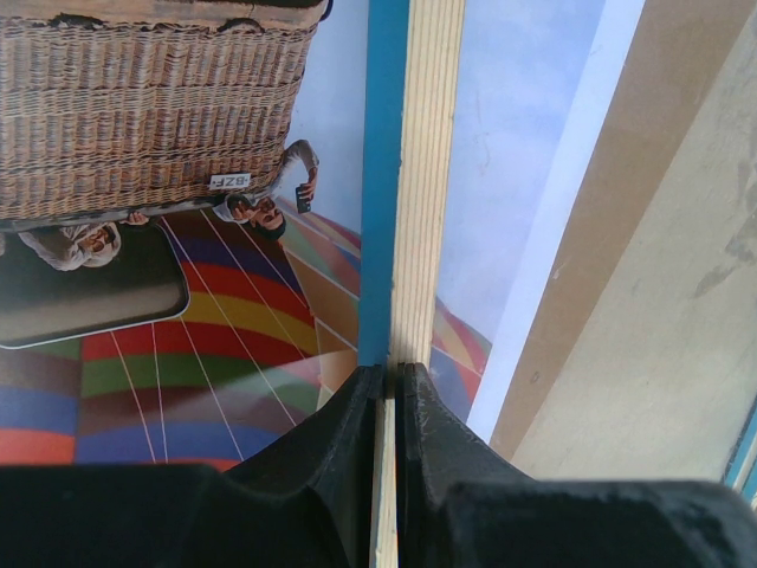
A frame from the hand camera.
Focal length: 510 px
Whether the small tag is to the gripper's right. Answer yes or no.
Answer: no
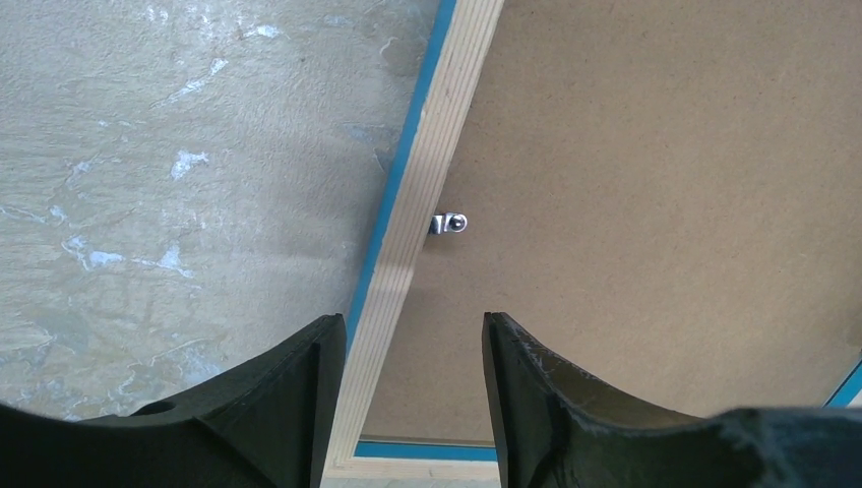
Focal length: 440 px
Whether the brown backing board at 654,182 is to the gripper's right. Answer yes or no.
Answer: yes
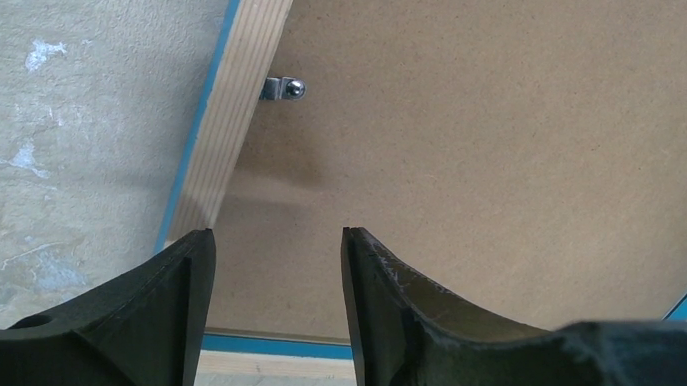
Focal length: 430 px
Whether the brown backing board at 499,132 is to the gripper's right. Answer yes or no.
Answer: yes
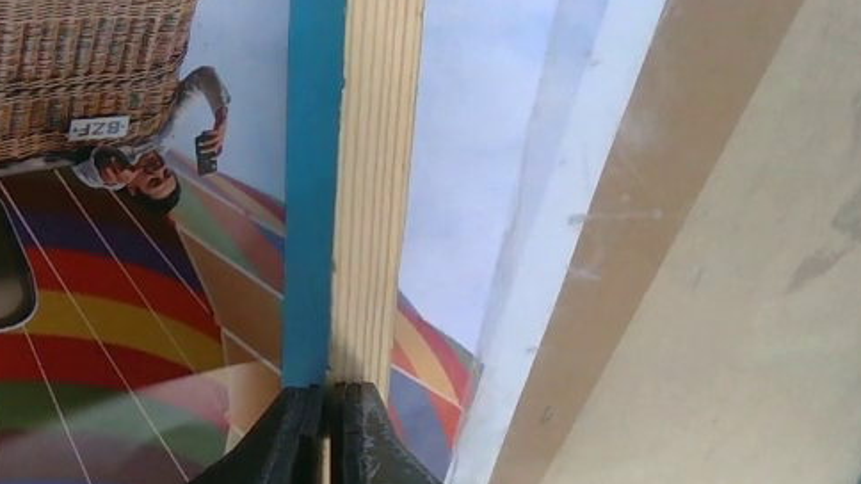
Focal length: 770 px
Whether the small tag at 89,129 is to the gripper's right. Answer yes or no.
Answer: no
